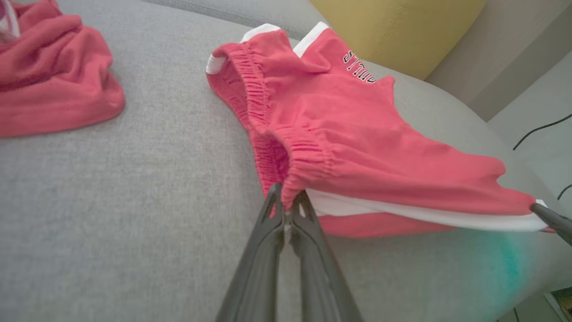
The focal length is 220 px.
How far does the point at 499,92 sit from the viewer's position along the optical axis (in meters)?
0.680

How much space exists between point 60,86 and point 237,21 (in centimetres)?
47.2

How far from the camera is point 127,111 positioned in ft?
0.527

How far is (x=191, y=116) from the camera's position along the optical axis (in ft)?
0.588

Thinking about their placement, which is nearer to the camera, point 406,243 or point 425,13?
point 406,243

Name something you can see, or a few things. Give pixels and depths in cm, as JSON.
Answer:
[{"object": "yellow pillow", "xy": [393, 31], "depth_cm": 59.1}]

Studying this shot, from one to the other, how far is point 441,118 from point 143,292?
533mm

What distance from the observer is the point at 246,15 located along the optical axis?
50.3 centimetres

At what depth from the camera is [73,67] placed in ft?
0.464

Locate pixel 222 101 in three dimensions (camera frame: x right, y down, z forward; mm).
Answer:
(-59, -64, 202)

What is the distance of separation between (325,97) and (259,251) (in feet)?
0.638

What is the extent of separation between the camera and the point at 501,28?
0.593 meters

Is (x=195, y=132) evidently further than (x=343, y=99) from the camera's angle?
No

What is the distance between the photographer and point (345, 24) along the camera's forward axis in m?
0.701

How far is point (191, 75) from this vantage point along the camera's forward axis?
0.210 metres

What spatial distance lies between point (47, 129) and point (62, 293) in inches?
3.93

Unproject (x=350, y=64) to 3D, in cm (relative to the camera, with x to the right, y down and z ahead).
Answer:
(8.6, -14.3, 29.2)

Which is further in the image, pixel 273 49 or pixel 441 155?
pixel 441 155
